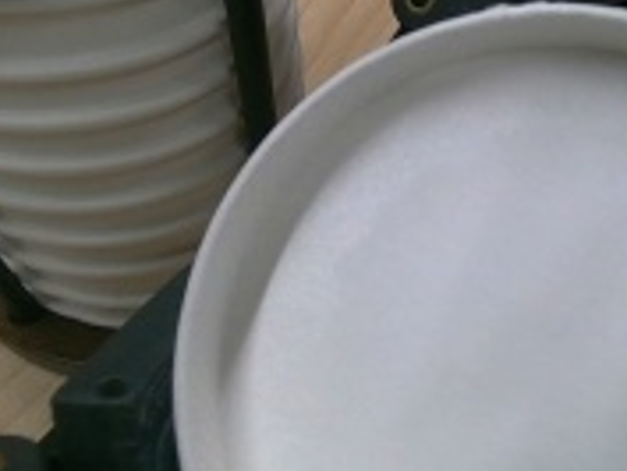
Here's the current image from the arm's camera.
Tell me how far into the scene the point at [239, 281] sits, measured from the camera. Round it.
Roughly 8 centimeters from the viewpoint.
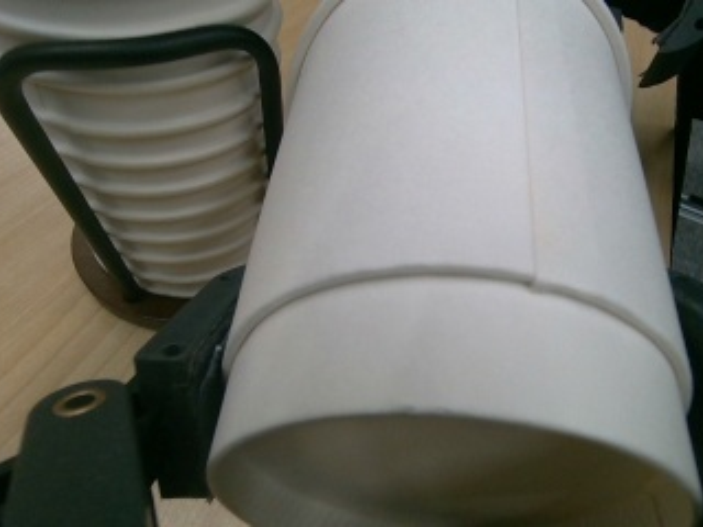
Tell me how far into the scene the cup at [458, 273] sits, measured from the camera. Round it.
Roughly 5 centimeters from the viewpoint.
